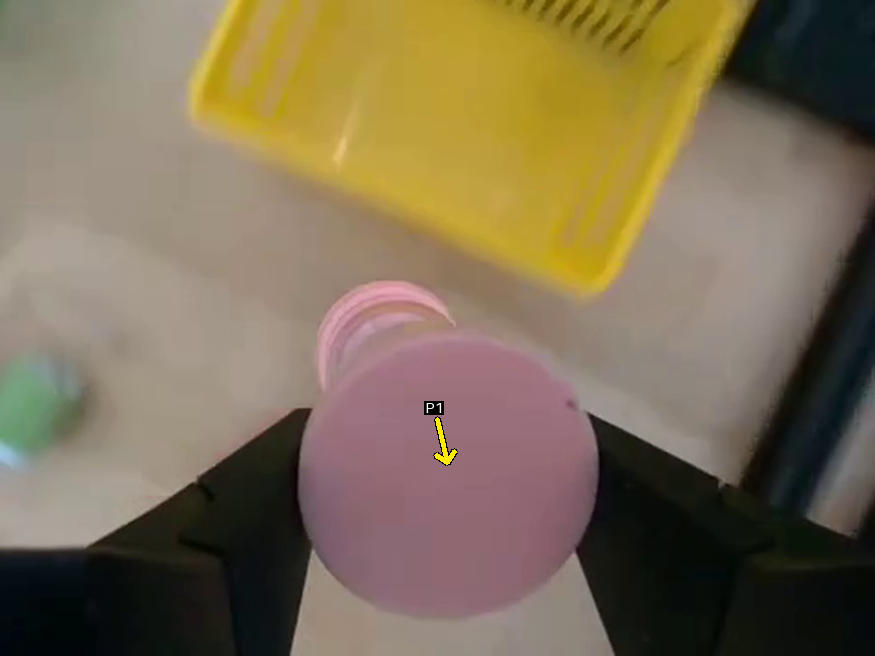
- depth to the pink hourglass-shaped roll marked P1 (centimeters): 8.3
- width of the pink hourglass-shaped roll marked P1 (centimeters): 4.3
